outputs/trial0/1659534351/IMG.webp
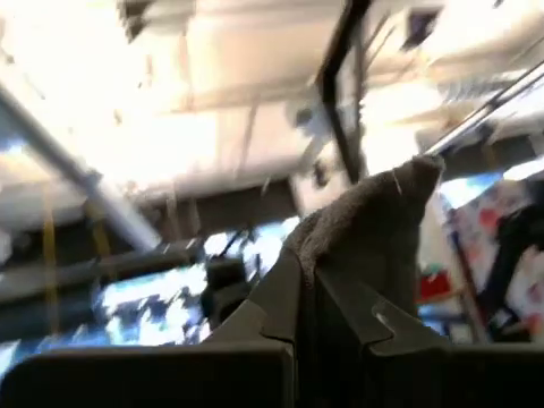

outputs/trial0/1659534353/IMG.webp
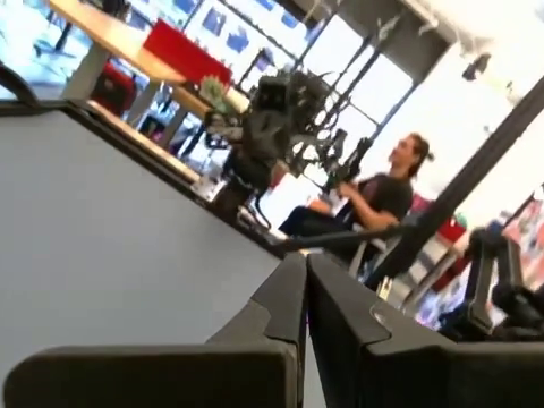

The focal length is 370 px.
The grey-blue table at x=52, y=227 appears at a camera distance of 40.9cm.
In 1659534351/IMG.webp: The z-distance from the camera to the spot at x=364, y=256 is 9.9cm.
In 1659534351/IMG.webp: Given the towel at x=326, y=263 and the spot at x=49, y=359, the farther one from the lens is the towel at x=326, y=263.
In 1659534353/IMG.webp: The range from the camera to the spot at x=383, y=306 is 7.1cm.
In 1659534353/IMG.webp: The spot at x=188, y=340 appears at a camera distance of 39.4cm.
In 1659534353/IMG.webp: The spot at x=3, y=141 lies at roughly 49.1cm from the camera.
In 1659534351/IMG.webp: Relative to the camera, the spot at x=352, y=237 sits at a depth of 9.8cm.
